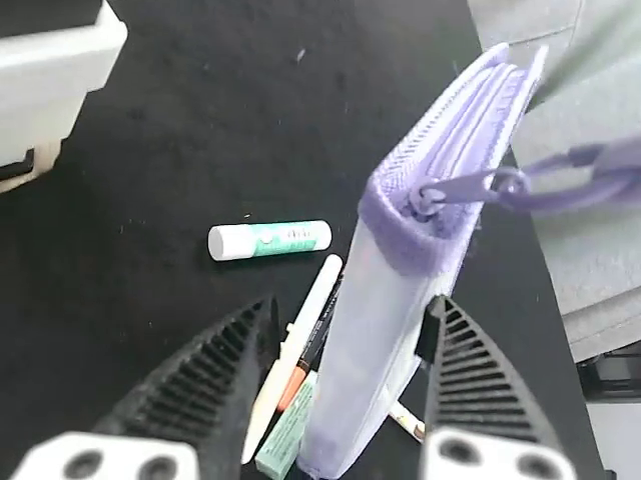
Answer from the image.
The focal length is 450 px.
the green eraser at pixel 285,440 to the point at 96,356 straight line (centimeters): 10.3
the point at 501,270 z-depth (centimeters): 43.8
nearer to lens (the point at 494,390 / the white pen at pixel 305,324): point at 494,390
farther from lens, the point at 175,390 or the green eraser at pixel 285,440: green eraser at pixel 285,440
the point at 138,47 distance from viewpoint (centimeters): 26.8
